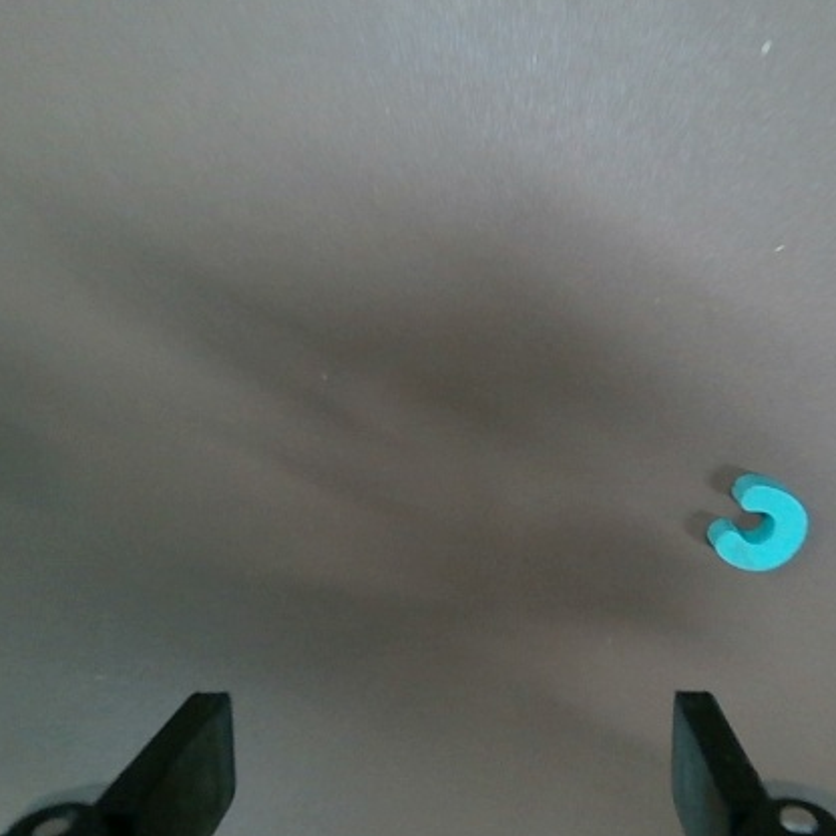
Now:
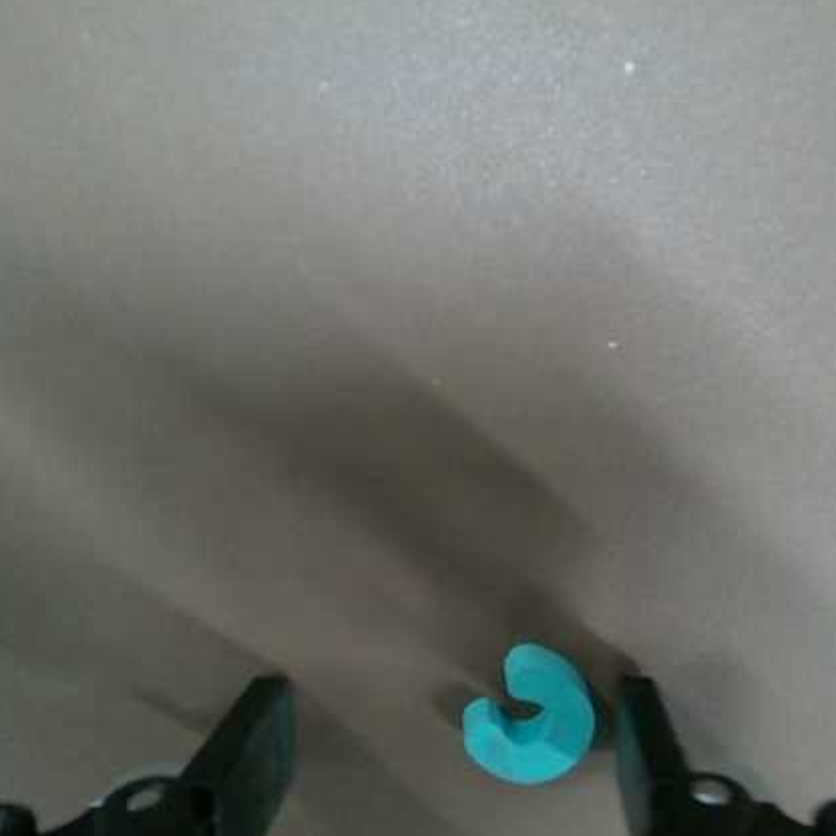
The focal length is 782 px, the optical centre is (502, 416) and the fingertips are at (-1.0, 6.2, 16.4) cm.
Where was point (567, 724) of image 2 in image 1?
[789, 522]
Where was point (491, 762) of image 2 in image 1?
[736, 560]
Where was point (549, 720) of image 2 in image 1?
[774, 523]
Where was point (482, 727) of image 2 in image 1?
[725, 536]
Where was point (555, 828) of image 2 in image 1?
[792, 598]
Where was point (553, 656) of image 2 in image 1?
[767, 479]
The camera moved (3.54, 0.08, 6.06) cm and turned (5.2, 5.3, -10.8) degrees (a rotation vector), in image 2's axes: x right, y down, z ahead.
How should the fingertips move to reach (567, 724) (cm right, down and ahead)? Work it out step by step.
Match in image 1: (789, 522)
Lens distortion: small
With the camera's turn undone = (789, 522) rotated by (-5.2, -5.3, 10.8) degrees = (683, 636)
Disparity in x = 683 - 567 = 116 px
Pixels from centre = 683 - 502 = 181 px
Depth = (focal length × move right - pixels from centre × move ahead) / disparity = (782 × 3.54 - 181 × 6.06) / 116 = (2768.28 - 1096.86) / 116 = 1671.42 / 116 = 14.4 cm
Right of the camera = (x - centre x) × depth / focal length = (567 - 502) × 14.4 / 782 = 1.2 cm
Down from the camera = (y - centre y) × depth / focal length = (724 - 416) × 14.4 / 782 = 5.7 cm
From the fingertips = (right, down, depth) - fingertips = (1.2, 5.7, 14.4) - (-1.0, 6.2, 16.4) = (2.2, -0.5, -2.0) cm
Would closing now pinch that exact spot? maybe
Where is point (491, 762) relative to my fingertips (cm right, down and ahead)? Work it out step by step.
Match in image 1: (736, 560)
Lens distortion: small
With the camera's turn undone = (736, 560) rotated by (-5.2, -5.3, 10.8) degrees = (626, 666)
Disparity in x = 626 - 491 = 135 px
Pixels from centre = 626 - 502 = 124 px
Depth = (focal length × move right - pixels from centre × move ahead) / disparity = (782 × 3.54 - 124 × 6.06) / 135 = (2768.28 - 751.44) / 135 = 2016.84 / 135 = 14.9 cm
Right of the camera = (x - centre x) × depth / focal length = (491 - 502) × 14.9 / 782 = -0.2 cm
Down from the camera = (y - centre y) × depth / focal length = (762 - 416) × 14.9 / 782 = 6.6 cm
From the fingertips = (right, down, depth) - fingertips = (-0.2, 6.6, 14.9) - (-1.0, 6.2, 16.4) = (0.8, 0.4, -1.5) cm
Would closing now pinch that exact spot? yes
